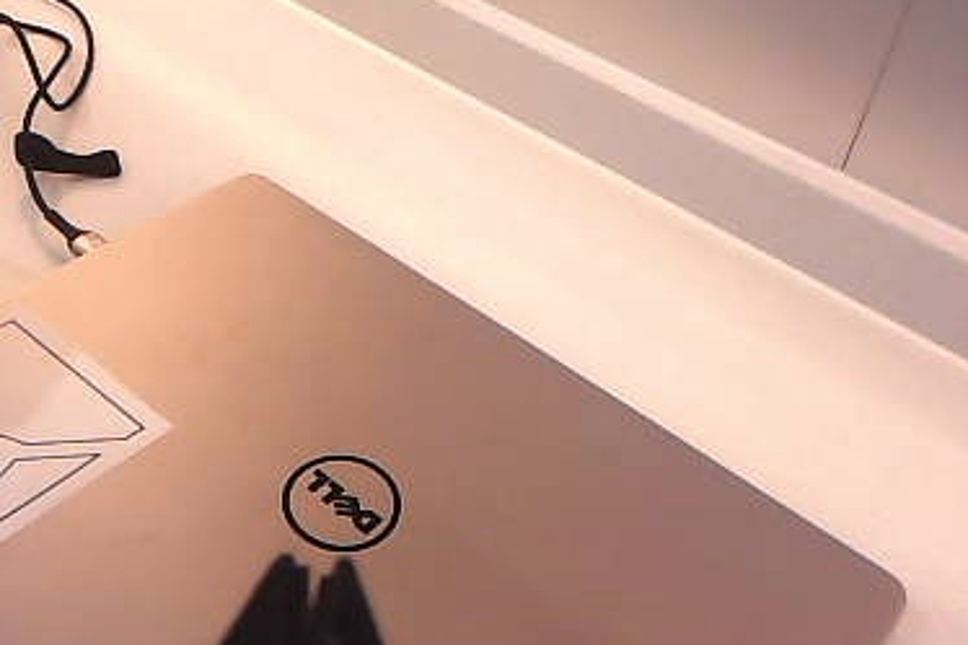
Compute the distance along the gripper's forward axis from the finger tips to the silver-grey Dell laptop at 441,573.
~19.1 centimetres.

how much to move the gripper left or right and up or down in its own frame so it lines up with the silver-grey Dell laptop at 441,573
Right: 0.9 centimetres, down: 23.3 centimetres.

